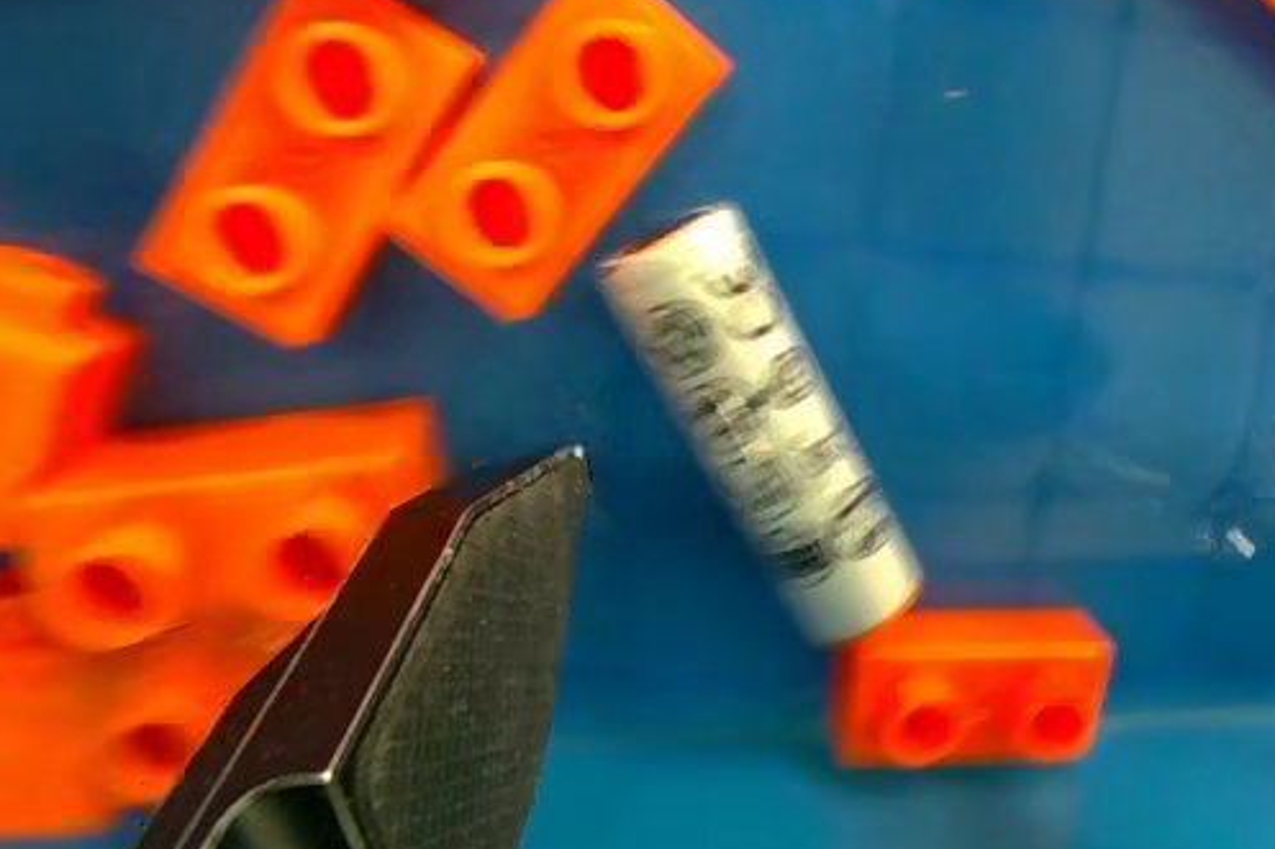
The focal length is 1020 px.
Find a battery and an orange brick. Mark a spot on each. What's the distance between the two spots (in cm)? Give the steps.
Battery: pixel (701, 306), depth ≈ 10.0 cm
Orange brick: pixel (609, 70), depth ≈ 9.3 cm
Difference in the image plane ≈ 2.2 cm
Depth difference = 10.0 - 9.3 = 0.7 cm
Straight-line distance = √(difference in the image plane² + depth difference²) = √(2.2² + 0.7²) = 2.3 cm
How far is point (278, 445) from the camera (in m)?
0.096
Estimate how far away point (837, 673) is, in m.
0.124
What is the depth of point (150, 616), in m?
0.089
